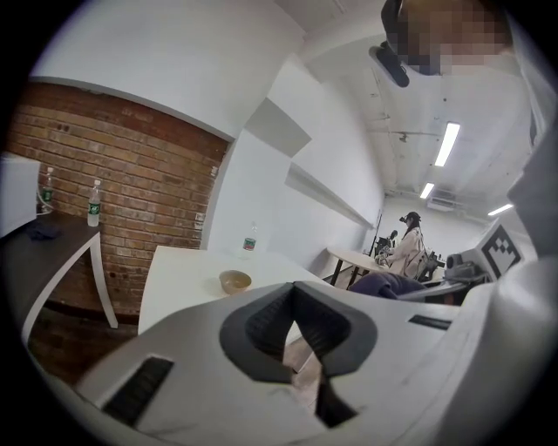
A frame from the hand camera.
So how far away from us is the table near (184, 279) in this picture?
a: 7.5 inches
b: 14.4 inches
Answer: b
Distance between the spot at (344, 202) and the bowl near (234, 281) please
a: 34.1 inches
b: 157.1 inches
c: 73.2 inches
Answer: c
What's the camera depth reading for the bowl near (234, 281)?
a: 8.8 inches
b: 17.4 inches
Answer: b
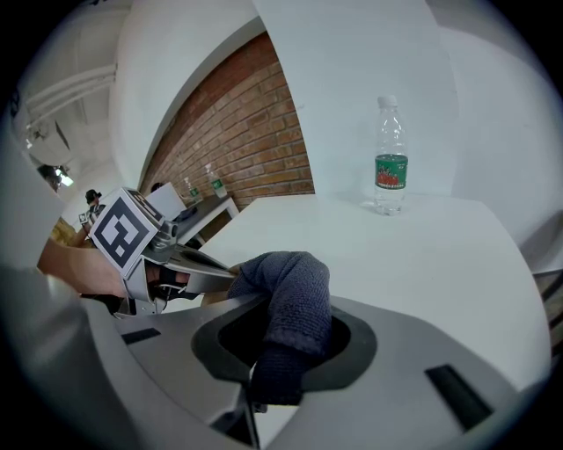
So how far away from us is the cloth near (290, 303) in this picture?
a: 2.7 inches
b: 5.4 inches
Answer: a
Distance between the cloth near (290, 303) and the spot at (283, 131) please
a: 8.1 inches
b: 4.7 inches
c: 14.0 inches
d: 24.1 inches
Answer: d
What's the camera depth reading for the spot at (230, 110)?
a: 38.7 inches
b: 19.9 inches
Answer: b
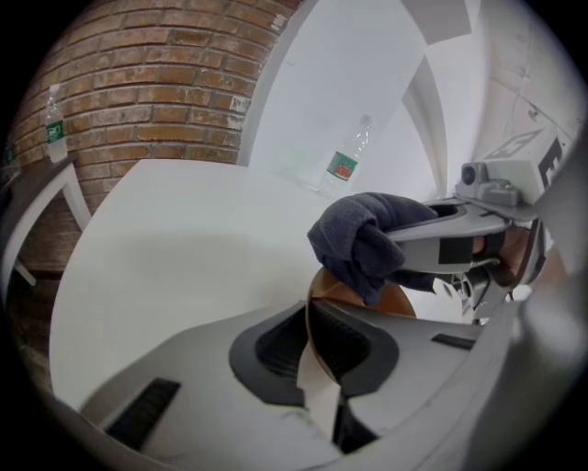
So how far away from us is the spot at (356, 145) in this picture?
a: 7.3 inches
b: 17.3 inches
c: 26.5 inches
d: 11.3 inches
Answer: d
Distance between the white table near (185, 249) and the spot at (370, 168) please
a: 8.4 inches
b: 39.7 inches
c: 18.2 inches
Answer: b
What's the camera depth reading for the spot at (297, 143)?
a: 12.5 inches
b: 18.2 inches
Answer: a
